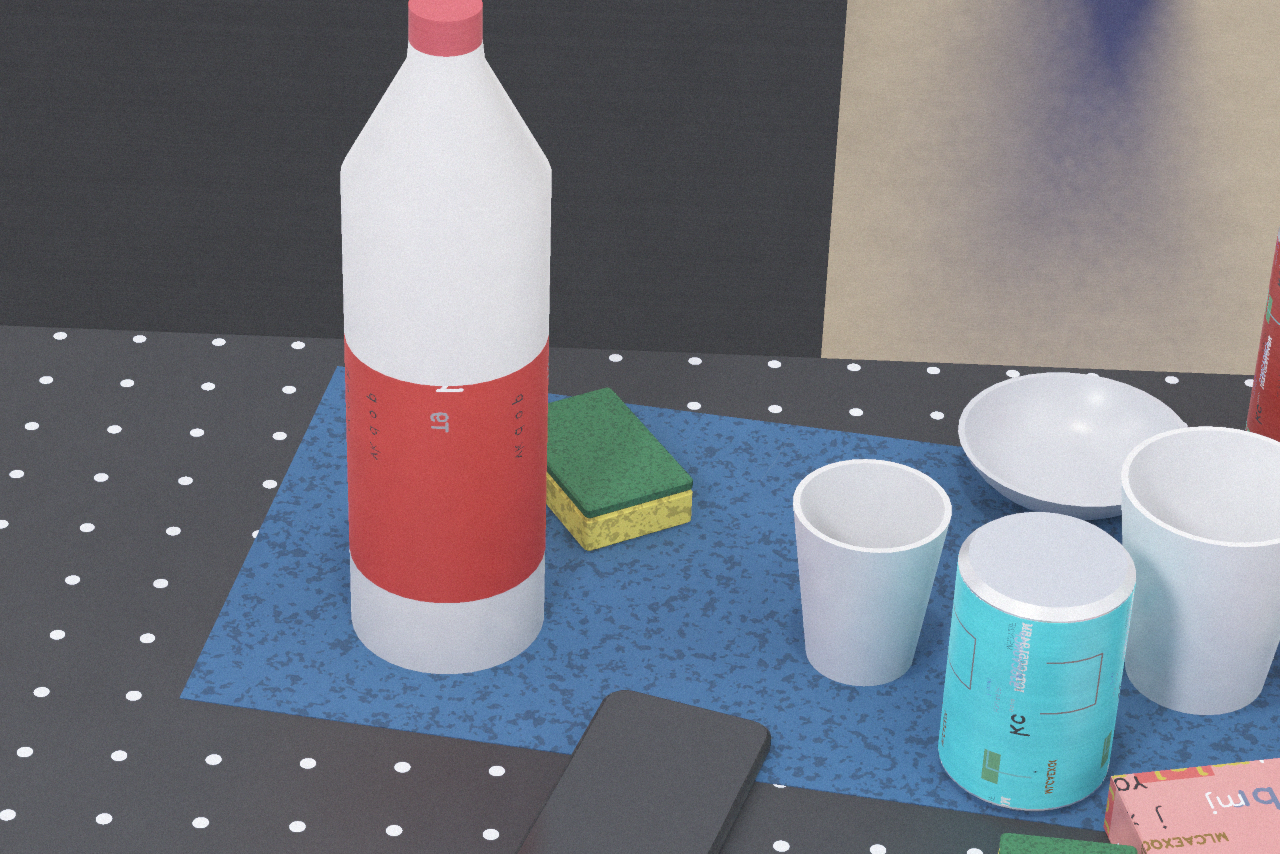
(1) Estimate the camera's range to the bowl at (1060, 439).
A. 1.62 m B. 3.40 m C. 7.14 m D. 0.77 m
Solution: A
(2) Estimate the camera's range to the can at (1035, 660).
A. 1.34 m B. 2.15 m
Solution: A
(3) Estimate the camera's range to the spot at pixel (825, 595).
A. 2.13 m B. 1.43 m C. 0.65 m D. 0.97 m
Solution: B
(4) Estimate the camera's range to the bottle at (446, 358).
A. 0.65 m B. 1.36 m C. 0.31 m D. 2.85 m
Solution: B
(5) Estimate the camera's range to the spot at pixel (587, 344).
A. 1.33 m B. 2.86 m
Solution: B
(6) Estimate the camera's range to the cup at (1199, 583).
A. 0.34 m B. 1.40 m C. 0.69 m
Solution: B
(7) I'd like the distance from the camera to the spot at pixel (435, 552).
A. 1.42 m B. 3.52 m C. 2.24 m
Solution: A
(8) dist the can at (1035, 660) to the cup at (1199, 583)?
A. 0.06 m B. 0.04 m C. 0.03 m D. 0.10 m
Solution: D
